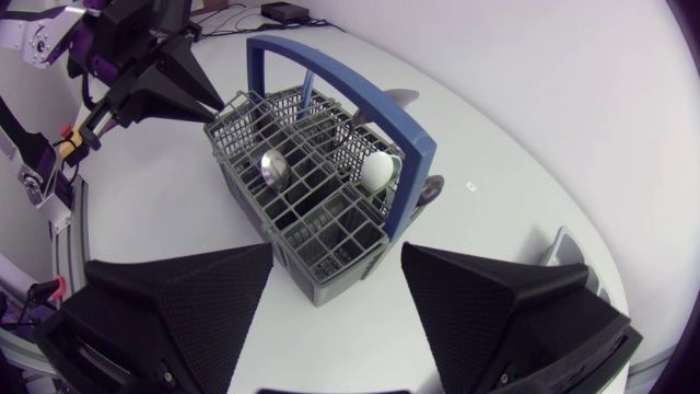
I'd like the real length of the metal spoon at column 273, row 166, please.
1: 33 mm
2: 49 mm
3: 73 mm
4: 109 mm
1

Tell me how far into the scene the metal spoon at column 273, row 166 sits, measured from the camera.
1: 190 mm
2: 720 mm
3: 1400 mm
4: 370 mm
1

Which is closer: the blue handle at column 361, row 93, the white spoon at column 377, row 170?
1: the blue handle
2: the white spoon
1

